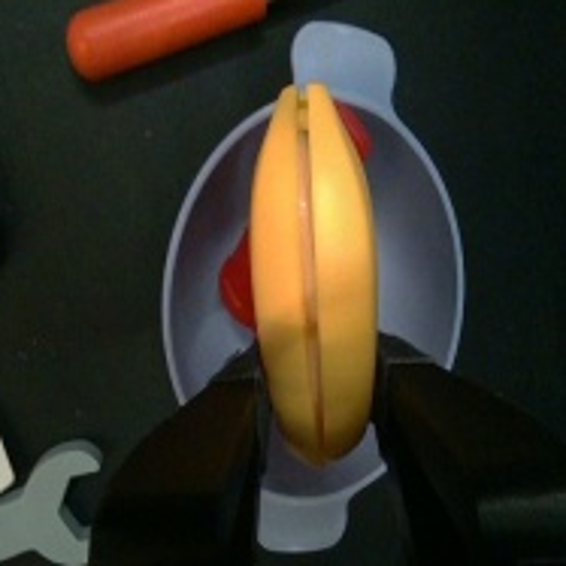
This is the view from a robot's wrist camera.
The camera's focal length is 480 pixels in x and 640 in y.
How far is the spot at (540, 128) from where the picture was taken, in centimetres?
25.2 cm.
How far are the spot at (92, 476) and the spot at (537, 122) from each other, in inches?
10.3 in.
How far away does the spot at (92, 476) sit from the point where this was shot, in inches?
8.7 in.
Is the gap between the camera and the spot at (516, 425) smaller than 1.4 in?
No.
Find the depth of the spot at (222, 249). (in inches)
8.1 in.
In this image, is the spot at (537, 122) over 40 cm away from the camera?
No.
